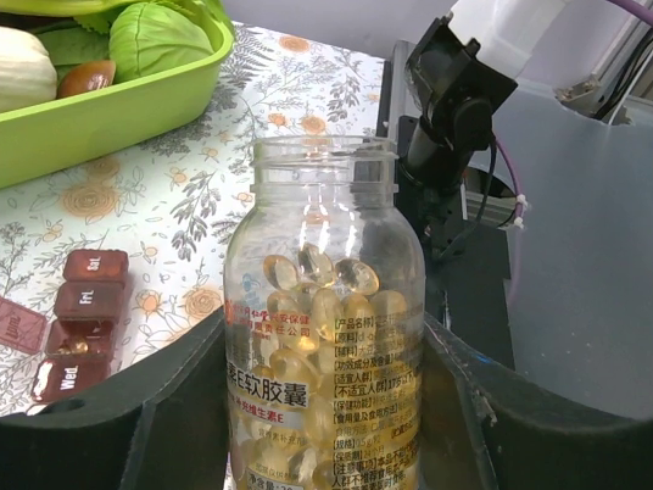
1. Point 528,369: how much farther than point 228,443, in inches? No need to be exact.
by 10 inches
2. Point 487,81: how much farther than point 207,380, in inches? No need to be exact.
by 11 inches
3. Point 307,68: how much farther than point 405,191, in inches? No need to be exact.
by 5 inches
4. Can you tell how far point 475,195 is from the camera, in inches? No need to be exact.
The depth is 20 inches.
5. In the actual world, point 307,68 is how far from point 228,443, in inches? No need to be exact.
approx 22 inches
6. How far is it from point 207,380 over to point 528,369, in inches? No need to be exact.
About 13 inches, straight-line.
